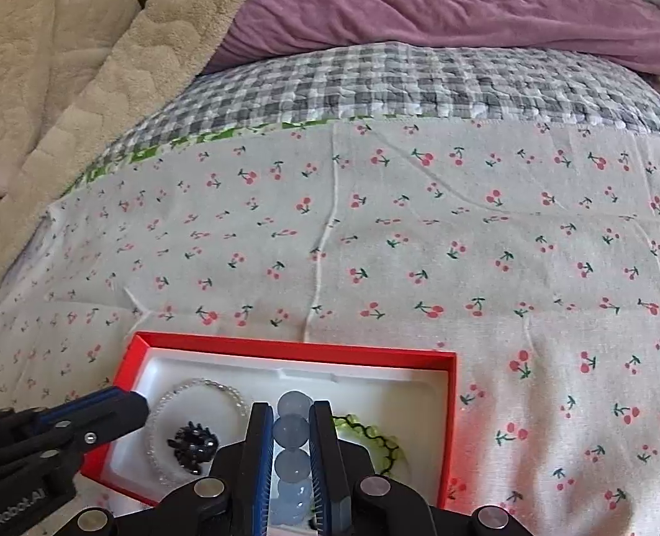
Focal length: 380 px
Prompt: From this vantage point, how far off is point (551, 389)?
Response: 18.0 centimetres

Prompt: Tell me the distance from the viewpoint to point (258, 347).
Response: 18.4 centimetres

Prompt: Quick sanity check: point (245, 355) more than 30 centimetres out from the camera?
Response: no

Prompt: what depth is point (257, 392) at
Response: 18.4 centimetres

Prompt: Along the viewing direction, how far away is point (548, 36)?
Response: 39.5 centimetres

